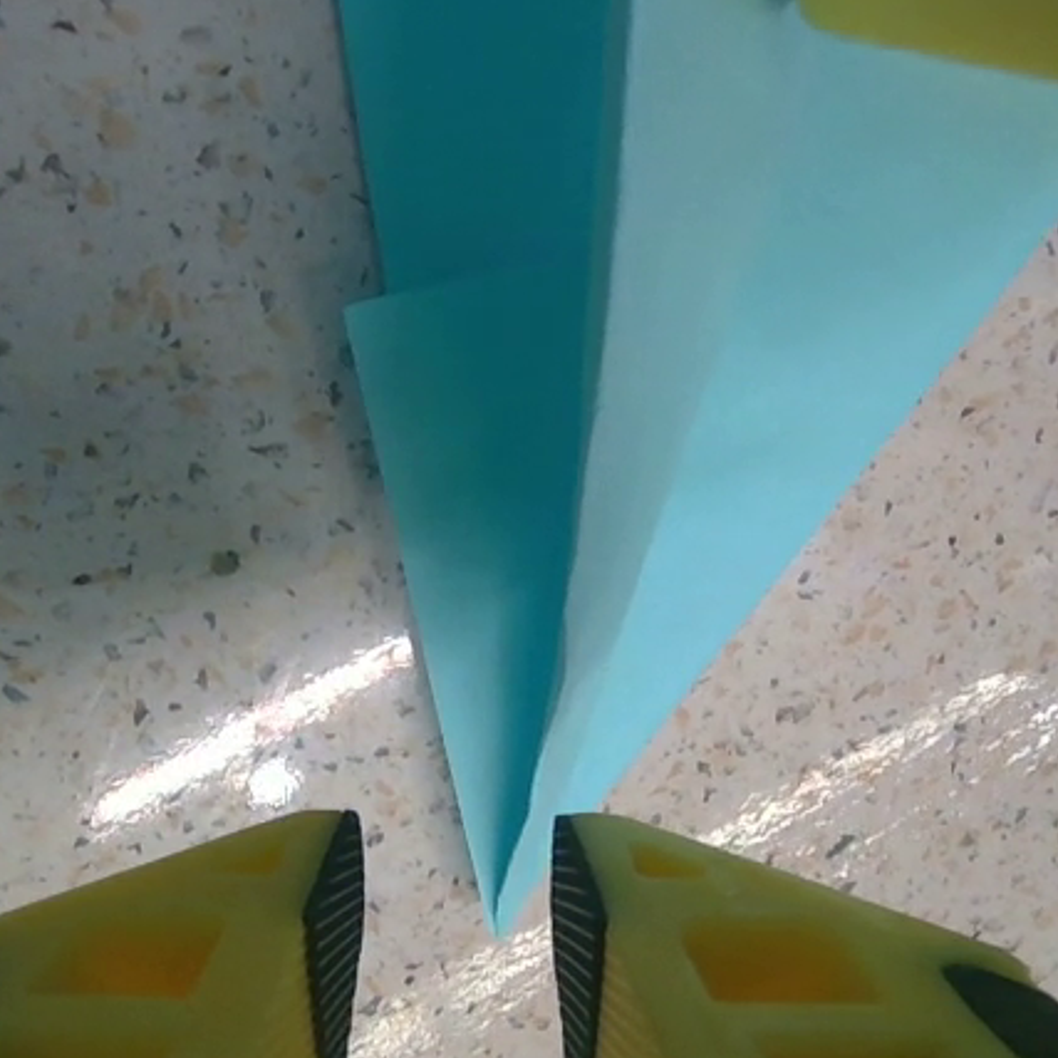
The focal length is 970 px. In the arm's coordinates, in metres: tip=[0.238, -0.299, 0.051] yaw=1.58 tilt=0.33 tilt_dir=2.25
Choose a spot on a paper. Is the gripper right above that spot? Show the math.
Paper: at (695, 234)
Going straight down, the gripper lands at: (382, 679)
Gap right in the image ≈ 0.040 m
Gap up in the image ≈ 0.058 m
Image right, in the arm's axes = (cos(yaw), sin(yaw)) = (cos(1.58), sin(1.58)) = (-0.009, 1.000)
Image up, in the arm's axes = (-sin(yaw), cos(yaw)) = (-1.000, -0.009)
Move = gap right · image right + gap up · image up = 0.040 · (-0.009, 1.000) + 0.058 · (-1.000, -0.009) = (-0.058, 0.039) m
New position = tip + move = (0.238, -0.299) + (-0.058, 0.039) = (0.180, -0.260) m
Distance to move = √((-0.058)² + 0.039²) = 0.070 m
Lined up (within 0.02 m)? 0.070 ≥ 0.02, so no
